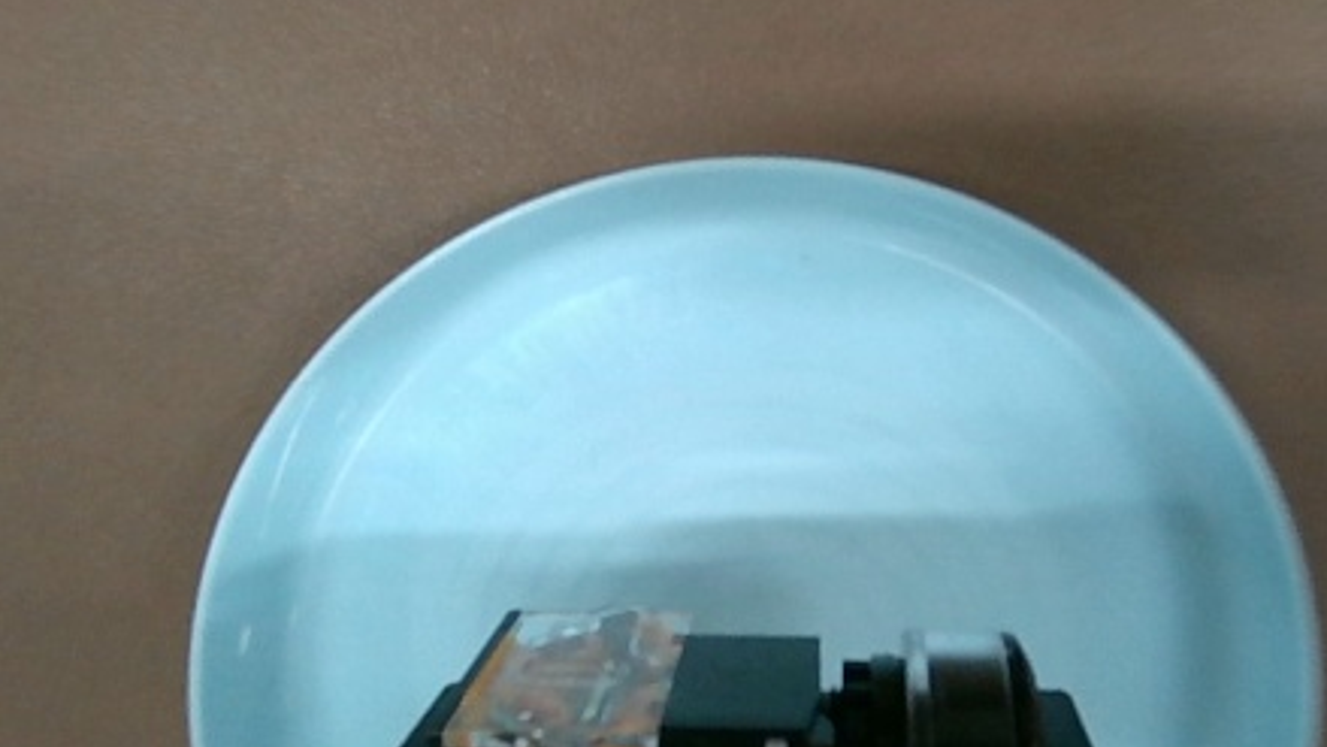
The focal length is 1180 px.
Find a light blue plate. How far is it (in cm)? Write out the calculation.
Location: (748, 394)
Opposite edges: (230, 493), (1291, 530)
Span in the image = √((1291 - 230)² + (530 - 493)²) = 1062 px
Physical span ≈ 17.1 cm
Depth = focal length · physical span / span in the image = 1180 · 17.1 / 1062 = 19.0 cm
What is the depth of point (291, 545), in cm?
19.3
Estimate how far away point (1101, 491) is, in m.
0.200
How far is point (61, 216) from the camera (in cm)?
19.7
